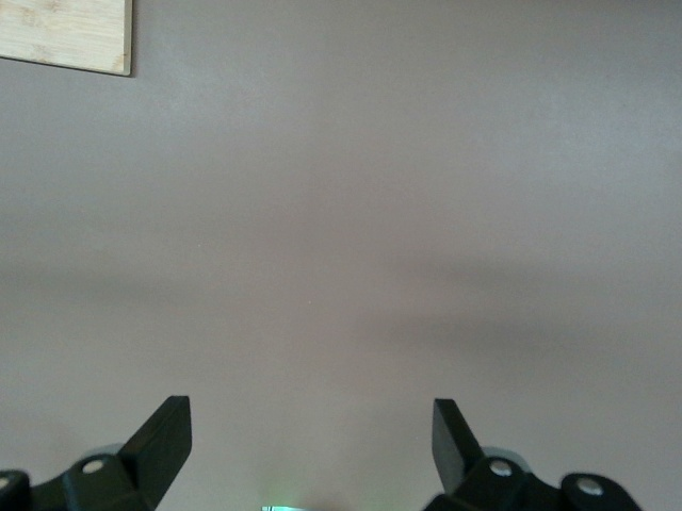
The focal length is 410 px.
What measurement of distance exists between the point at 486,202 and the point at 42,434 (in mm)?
739

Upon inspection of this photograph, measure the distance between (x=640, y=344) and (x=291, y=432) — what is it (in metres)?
0.52

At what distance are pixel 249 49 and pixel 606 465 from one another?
2.573 feet

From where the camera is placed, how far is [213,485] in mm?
645

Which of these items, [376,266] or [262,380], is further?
[262,380]

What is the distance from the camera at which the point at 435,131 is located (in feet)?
1.70

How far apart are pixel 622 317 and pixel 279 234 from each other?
19.34 inches

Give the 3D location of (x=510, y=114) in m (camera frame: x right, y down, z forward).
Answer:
(0.209, -0.179, 0.513)

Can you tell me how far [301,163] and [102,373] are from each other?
423mm

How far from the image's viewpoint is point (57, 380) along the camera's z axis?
0.60 meters

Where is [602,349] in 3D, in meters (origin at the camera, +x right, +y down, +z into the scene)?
(0.370, 0.133, 0.584)

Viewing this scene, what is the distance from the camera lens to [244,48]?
0.50 meters

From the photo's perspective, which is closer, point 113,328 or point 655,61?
point 655,61

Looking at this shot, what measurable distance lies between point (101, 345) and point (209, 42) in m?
0.44

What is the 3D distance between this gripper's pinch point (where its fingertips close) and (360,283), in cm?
40.4

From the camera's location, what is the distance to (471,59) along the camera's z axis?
1.637 feet

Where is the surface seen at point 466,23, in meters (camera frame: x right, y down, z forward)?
(0.147, -0.280, 0.490)

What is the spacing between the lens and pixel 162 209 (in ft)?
1.79

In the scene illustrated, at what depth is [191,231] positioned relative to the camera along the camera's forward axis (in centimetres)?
55.1

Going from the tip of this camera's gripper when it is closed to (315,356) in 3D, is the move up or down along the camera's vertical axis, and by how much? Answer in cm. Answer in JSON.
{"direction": "down", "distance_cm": 8.2}

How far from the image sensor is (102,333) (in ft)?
1.92

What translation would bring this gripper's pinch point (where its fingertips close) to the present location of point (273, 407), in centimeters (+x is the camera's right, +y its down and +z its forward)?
(-9.4, 16.3, 44.7)

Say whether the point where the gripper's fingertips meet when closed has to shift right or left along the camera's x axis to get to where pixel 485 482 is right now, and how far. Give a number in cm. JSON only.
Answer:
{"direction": "right", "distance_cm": 4.5}

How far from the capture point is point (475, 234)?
1.801 feet

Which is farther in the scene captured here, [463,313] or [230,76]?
[463,313]
